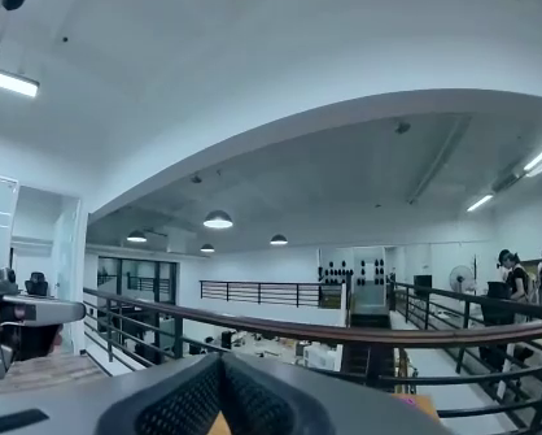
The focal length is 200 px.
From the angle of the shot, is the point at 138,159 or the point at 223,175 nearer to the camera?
the point at 138,159

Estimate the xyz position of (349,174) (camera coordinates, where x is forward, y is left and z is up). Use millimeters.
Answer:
(4403, -1732, 960)

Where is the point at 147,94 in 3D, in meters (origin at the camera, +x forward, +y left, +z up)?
(1.795, 1.277, 1.449)

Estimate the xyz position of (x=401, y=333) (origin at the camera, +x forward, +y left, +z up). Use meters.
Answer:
(0.725, -0.601, -0.468)

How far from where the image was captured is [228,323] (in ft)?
3.31

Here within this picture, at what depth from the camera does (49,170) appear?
1.62 metres

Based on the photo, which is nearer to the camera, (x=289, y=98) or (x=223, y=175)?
(x=289, y=98)

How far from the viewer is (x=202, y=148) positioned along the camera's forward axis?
4.451ft

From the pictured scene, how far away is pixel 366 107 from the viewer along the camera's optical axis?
104.3 centimetres

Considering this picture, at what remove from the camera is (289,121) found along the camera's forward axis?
45.72 inches

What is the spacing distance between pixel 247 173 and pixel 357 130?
2219mm

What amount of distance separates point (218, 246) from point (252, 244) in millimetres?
1198

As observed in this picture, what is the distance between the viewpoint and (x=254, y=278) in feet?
21.21

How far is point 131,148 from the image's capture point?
1.92 meters

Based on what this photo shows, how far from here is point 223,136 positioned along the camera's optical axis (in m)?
1.30

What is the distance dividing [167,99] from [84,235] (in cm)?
212.8

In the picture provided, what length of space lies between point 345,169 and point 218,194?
2983 mm

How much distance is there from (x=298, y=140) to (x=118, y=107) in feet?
8.87

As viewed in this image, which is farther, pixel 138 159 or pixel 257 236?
pixel 257 236

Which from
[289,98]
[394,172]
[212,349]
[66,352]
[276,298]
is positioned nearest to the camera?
[212,349]

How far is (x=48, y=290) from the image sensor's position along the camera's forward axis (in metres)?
2.16

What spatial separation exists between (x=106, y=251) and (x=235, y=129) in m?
5.10

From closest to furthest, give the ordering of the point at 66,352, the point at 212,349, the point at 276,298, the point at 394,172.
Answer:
the point at 212,349 → the point at 66,352 → the point at 394,172 → the point at 276,298
